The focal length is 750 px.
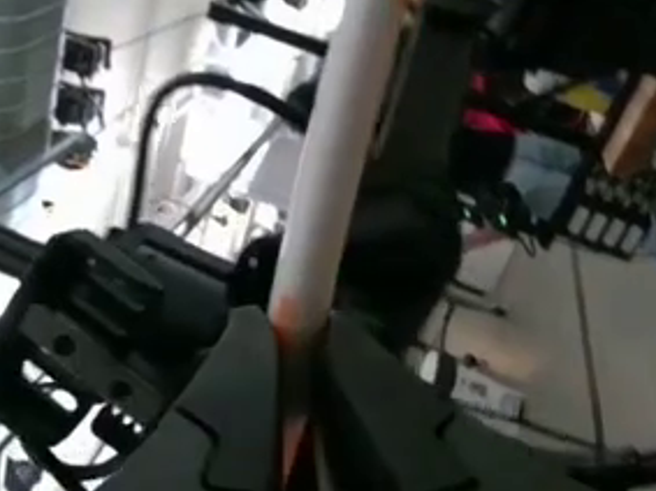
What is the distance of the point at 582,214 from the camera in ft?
6.441

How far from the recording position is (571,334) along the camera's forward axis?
4.307 metres

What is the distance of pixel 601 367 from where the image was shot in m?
3.724

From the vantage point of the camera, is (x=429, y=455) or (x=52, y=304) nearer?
(x=429, y=455)

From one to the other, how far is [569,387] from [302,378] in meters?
4.128

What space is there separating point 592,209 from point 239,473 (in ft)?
6.566

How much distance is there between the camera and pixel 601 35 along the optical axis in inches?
18.43

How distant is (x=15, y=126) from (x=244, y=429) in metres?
3.060

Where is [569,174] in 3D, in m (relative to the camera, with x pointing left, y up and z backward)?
(-0.601, 0.182, -1.999)

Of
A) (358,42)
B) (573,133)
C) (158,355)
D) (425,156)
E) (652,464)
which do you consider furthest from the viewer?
(573,133)

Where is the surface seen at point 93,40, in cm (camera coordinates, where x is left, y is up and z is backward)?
(124.9, 109.3, -384.3)

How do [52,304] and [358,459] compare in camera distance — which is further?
[52,304]

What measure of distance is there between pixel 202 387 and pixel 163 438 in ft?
0.039

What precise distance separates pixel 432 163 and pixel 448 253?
0.129 feet

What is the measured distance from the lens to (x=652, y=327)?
3364 millimetres

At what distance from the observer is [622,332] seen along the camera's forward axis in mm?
3646

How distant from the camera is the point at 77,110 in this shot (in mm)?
3942

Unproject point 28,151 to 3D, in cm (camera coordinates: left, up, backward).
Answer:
(124.8, 39.1, -299.2)

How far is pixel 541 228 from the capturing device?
2.033 metres

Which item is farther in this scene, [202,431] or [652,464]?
[652,464]

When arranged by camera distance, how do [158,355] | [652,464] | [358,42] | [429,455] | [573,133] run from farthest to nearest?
1. [573,133]
2. [652,464]
3. [158,355]
4. [358,42]
5. [429,455]

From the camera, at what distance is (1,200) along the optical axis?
297.4cm

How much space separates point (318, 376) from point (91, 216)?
451.2 centimetres
